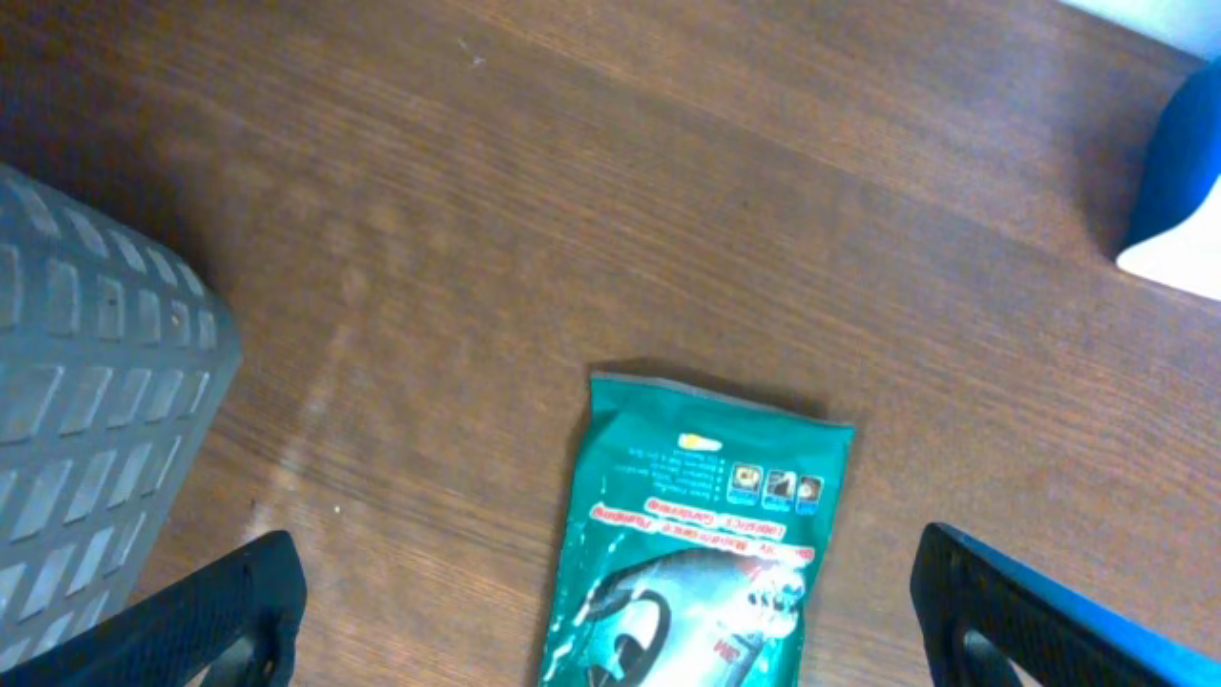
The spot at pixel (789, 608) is 2 cm above the table.
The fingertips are 24 cm off the table.
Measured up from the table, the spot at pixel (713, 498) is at 2 cm.
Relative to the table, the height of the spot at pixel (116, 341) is 12 cm.
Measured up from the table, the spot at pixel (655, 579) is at 2 cm.
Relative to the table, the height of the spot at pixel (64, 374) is 14 cm.
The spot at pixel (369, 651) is 0 cm above the table.
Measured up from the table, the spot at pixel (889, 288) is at 0 cm.
